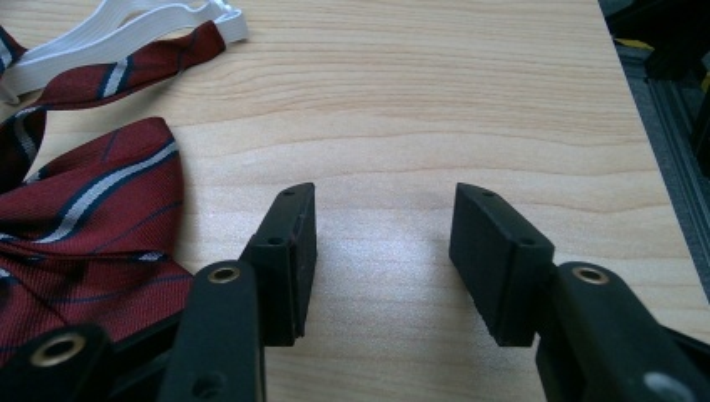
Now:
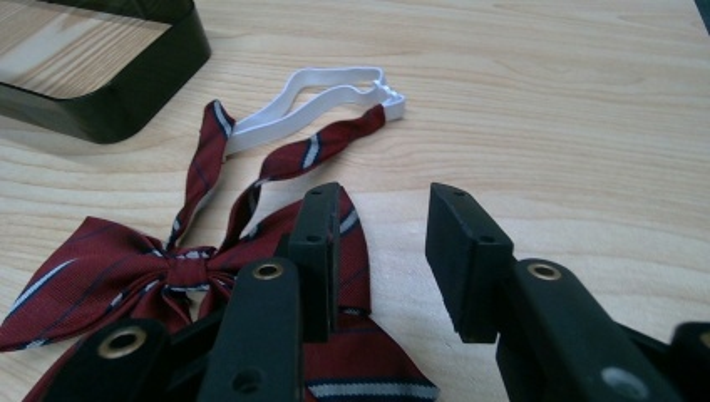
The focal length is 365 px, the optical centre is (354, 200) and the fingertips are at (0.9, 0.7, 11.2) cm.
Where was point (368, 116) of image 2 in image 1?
[196, 34]
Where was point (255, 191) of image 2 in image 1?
[24, 121]
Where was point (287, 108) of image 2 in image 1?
[99, 34]
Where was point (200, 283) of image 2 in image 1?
out of view
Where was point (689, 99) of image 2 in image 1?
[555, 6]
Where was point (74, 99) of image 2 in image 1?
out of view
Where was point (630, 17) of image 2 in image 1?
out of view
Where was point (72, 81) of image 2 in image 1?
out of view
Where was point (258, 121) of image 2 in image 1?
[56, 49]
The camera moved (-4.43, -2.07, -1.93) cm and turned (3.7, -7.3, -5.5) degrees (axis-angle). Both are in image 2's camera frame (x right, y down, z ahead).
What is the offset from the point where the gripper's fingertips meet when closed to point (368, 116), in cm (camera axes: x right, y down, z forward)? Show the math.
In image 1: (196, 34)
Lens distortion: small
With the camera's turn undone = (196, 34) rotated by (-3.7, 7.3, 5.5) degrees = (266, 57)
Shift in x = 266 − 368 = -102 px
Pixels from centre = 266 − 354 = -88 px
Depth = (focal length × move right − pixels from centre × move ahead) ÷ shift = (365 × (-4.43) − (-88) × (-1.93)) ÷ (-102) = (-1616.95 − 169.84) ÷ (-102) = -1786.79 ÷ (-102) = 17.5 cm
Right of the camera = (x − centre x) × depth ÷ focal length = (368 − 354) × 17.5 ÷ 365 = 0.7 cm
Down from the camera = (y − centre y) × depth ÷ focal length = (116 − 200) × 17.5 ÷ 365 = -4.0 cm
Offset = (right, down, depth) − fingertips = (0.7, -4.0, 17.5) − (0.9, 0.7, 11.2) = (-0.2, -4.7, 6.3) cm
Is that point where the fingertips would close? no
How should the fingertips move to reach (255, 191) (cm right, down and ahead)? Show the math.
In image 1: (24, 121)
Lens distortion: small
With the camera's turn undone = (24, 121) rotated by (-3.7, 7.3, 5.5) degrees = (110, 126)
Shift in x = 110 − 255 = -145 px
Pixels from centre = 110 − 354 = -244 px
Depth = (focal length × move right − pixels from centre × move ahead) ÷ shift = (365 × (-4.43) − (-244) × (-1.93)) ÷ (-145) = (-1616.95 − 470.92) ÷ (-145) = -2087.87 ÷ (-145) = 14.4 cm
Right of the camera = (x − centre x) × depth ÷ focal length = (255 − 354) × 14.4 ÷ 365 = -3.9 cm
Down from the camera = (y − centre y) × depth ÷ focal length = (191 − 200) × 14.4 ÷ 365 = -0.4 cm
Offset = (right, down, depth) − fingertips = (-3.9, -0.4, 14.4) − (0.9, 0.7, 11.2) = (-4.8, -1.1, 3.2) cm
Is that point where the fingertips would close? no
